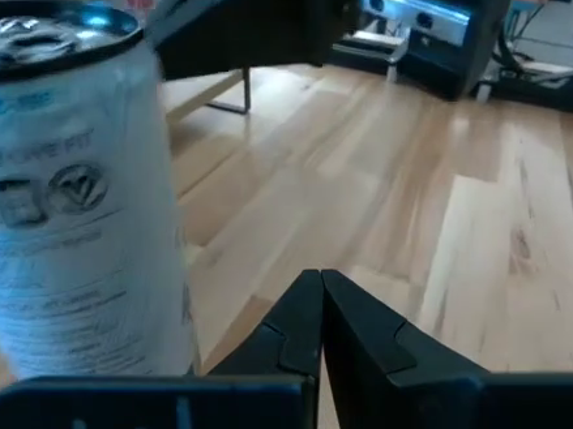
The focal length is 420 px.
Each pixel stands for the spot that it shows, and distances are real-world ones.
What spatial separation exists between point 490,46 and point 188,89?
0.848ft

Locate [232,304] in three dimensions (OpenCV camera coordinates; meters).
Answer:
(-0.029, 0.049, 0.231)

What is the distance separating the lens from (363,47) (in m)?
0.583

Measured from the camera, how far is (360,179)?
1.114ft

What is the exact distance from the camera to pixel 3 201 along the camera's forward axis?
79 millimetres

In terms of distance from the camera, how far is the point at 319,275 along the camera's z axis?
0.102 m

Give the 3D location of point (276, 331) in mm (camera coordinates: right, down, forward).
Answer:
(-2, 20, 70)

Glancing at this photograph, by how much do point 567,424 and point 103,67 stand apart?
8.8 centimetres

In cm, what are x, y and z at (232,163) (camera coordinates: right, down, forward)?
(-4.4, -4.2, 34.8)

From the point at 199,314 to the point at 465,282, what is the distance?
0.158m

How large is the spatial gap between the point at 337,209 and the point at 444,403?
0.870ft

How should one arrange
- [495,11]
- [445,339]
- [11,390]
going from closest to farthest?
[11,390], [495,11], [445,339]

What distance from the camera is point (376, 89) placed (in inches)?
19.67

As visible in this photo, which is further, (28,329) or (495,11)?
(495,11)

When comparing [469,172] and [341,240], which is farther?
[469,172]

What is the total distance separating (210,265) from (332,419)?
4.43 inches

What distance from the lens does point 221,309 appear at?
0.747 feet

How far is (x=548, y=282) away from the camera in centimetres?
25.8

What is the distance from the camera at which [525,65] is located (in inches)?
22.11

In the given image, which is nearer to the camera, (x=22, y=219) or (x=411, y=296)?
(x=22, y=219)

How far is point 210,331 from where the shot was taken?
0.708 ft

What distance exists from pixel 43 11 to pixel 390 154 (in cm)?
31.2

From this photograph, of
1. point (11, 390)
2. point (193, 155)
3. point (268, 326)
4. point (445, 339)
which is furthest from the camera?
point (193, 155)
